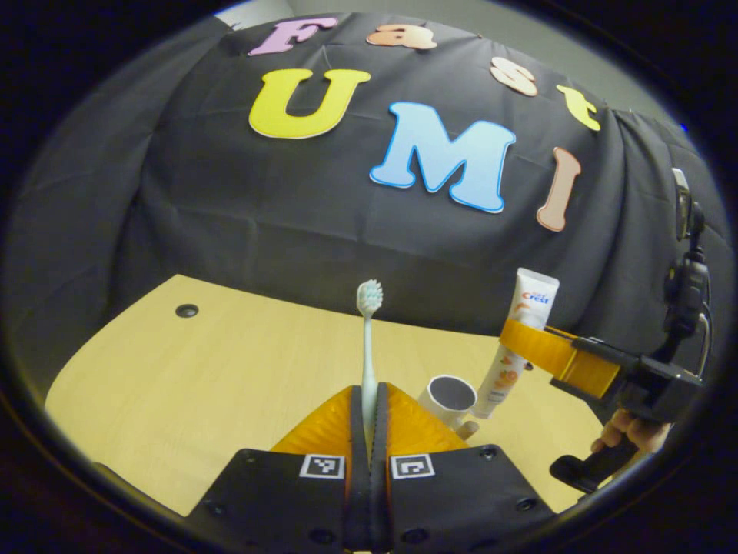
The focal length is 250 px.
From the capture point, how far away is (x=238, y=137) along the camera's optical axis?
57.5 centimetres

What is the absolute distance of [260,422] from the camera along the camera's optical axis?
0.962 feet

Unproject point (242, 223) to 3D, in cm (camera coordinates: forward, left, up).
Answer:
(68.1, 39.4, 19.3)

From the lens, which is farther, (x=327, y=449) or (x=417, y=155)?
(x=417, y=155)

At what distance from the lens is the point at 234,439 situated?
0.24 metres

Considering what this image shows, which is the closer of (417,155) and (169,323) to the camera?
(169,323)

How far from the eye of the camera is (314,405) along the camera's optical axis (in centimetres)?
36.4

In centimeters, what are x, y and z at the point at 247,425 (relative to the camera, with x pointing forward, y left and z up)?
(27.9, 18.8, -25.7)

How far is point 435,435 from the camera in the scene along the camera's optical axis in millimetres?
78

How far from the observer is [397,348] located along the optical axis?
0.58 m

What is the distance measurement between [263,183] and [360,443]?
75.3 cm

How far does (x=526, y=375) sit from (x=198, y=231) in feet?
3.76

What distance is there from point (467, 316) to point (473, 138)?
2.241ft

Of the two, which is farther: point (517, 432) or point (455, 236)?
point (455, 236)

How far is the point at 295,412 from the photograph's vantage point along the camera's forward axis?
0.34m

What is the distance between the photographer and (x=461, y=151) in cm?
60.6

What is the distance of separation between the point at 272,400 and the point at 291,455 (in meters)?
0.36

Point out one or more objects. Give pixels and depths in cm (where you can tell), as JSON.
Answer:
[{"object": "toothbrush", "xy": [367, 338]}, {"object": "tabletop", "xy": [200, 369], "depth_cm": 35.2}]
